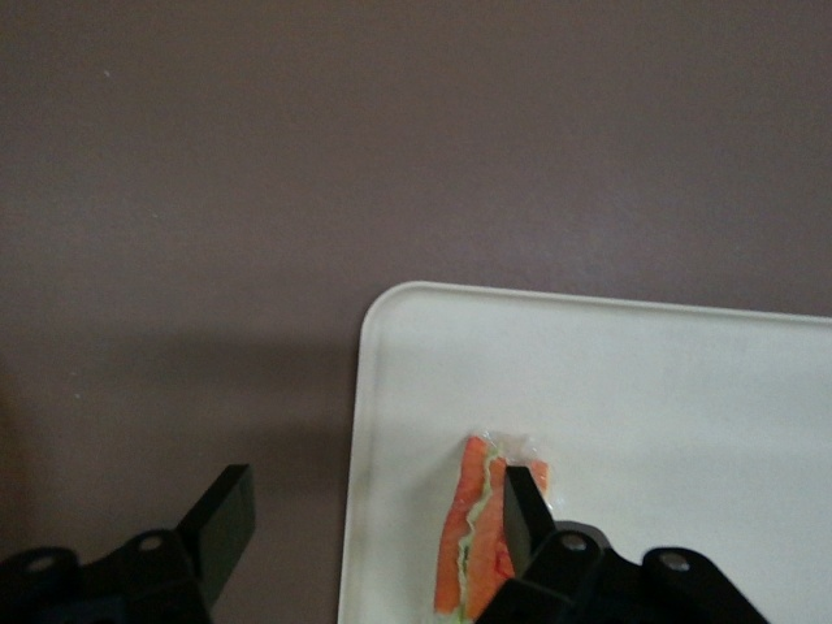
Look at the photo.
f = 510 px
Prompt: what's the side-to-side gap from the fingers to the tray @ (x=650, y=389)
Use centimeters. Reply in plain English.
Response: From here, 15 cm to the right.

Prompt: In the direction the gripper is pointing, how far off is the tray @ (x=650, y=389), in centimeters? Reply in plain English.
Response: 14 cm along the approach axis.

